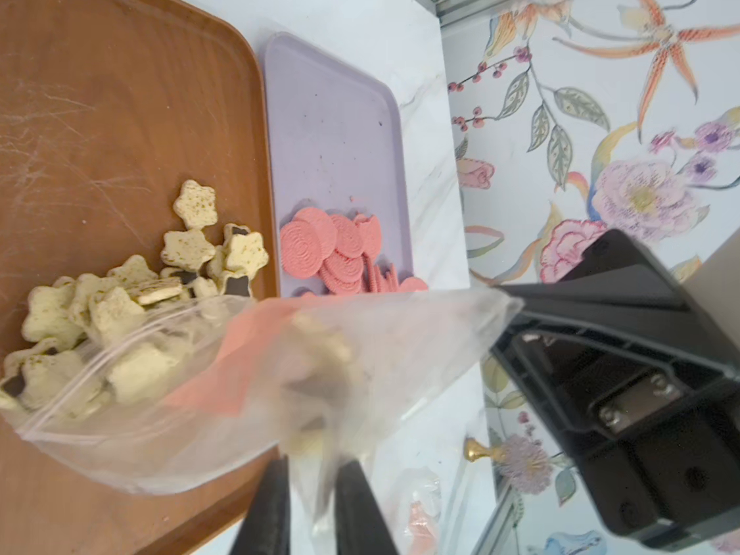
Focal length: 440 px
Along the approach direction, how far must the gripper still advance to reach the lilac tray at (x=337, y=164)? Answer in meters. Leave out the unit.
0.341

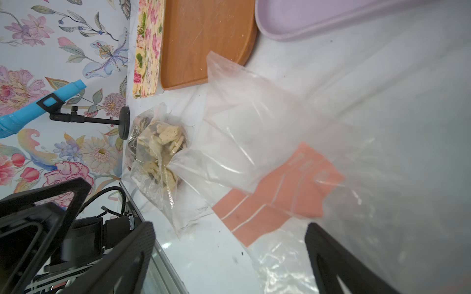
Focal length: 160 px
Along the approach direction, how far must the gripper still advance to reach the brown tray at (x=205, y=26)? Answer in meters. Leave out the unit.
0.183

